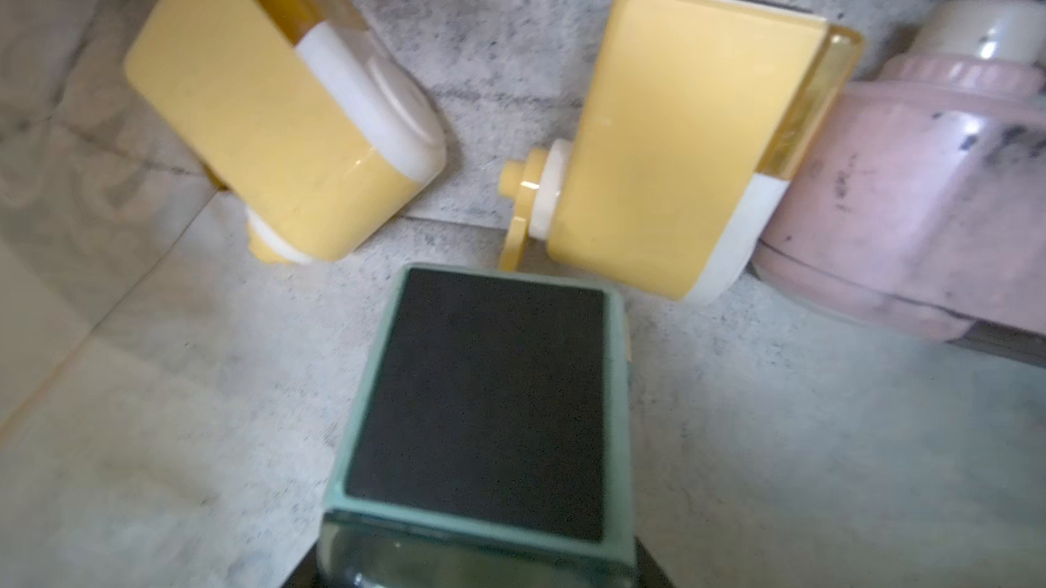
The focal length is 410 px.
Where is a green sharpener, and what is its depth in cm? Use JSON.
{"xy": [483, 409], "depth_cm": 7.1}
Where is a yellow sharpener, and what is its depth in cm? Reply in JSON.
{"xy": [285, 129], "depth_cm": 12.3}
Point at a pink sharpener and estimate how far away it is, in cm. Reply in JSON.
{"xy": [923, 194], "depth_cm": 11.0}
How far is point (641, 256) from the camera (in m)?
0.13
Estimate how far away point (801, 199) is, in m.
0.13
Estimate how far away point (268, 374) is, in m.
0.16
